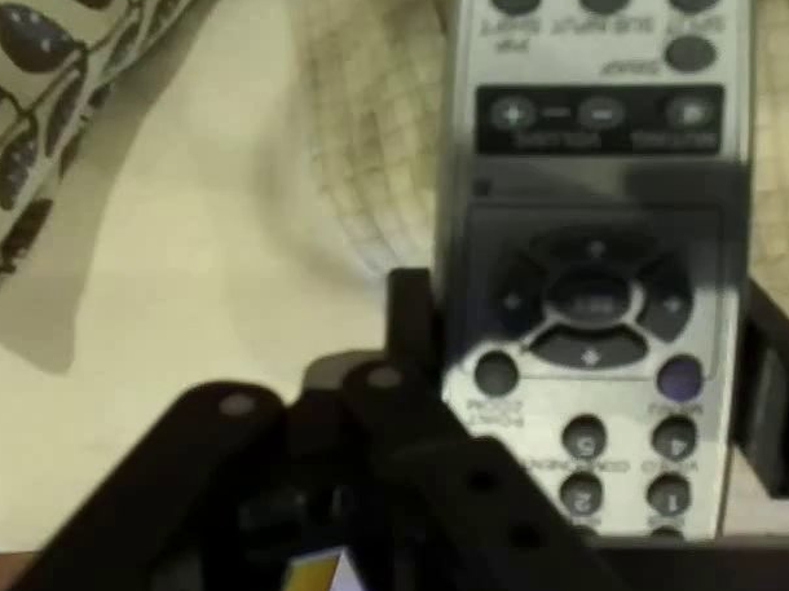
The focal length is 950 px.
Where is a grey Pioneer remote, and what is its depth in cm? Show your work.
Pixel: (594, 204)
Edges: (444, 141), (751, 149)
Apparent size = sqrt((751 - 444)^2 + (149 - 141)^2) = 307 px
Physical size ≈ 4.6 cm
Depth = focal length * physical size / apparent size = 950 * 4.6 / 307 = 14.2 cm
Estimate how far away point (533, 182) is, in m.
0.147
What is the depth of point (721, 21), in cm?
14.4
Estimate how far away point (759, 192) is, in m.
0.200
